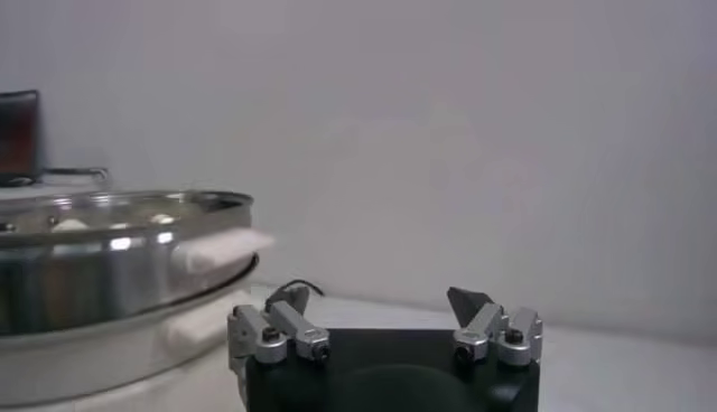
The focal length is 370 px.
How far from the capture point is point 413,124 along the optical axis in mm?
594

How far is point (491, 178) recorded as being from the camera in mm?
555

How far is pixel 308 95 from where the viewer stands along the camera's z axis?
666 millimetres

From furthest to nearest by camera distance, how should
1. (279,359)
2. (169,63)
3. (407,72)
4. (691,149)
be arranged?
(169,63), (407,72), (691,149), (279,359)

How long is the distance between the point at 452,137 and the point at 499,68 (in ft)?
0.383

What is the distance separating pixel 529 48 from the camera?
51.4 cm

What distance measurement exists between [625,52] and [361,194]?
0.424 meters

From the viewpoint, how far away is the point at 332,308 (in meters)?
0.664

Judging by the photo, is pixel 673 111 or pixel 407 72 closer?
pixel 673 111

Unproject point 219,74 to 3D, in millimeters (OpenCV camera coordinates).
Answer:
(-293, -271, 744)

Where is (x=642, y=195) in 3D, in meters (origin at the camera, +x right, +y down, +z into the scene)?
(0.370, -0.016, 0.481)

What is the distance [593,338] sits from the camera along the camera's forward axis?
1.880 ft

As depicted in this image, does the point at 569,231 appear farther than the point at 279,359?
Yes

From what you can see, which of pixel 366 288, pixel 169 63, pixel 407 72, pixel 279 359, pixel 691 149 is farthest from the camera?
pixel 169 63

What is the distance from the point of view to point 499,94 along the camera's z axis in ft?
1.760

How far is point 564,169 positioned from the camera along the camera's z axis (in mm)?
515

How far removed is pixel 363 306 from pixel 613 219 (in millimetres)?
412

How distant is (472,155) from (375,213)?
187mm

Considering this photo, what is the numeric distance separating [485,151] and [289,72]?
0.382 m

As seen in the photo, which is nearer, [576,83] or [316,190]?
[576,83]

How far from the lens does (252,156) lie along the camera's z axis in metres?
0.729

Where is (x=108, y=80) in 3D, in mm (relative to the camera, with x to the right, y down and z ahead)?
(-617, -309, 880)

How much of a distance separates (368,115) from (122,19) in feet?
2.179
